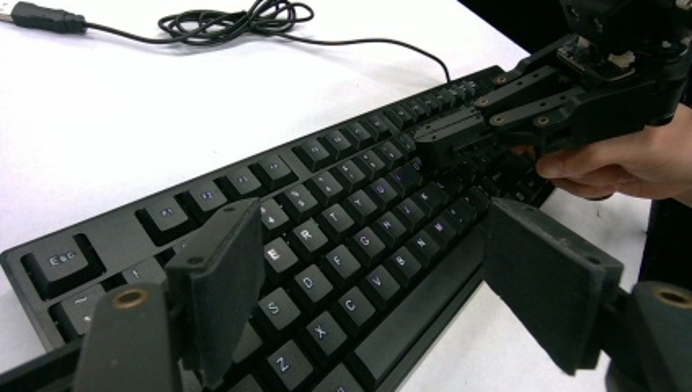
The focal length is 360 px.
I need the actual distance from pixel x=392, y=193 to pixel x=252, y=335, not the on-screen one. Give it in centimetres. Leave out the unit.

10.9

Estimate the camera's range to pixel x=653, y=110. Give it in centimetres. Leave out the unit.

17.4

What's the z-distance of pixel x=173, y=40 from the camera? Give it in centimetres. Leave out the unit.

24.2

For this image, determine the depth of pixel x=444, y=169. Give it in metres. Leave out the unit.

0.238

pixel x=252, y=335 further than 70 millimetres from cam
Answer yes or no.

Yes

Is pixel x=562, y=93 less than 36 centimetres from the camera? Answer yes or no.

Yes

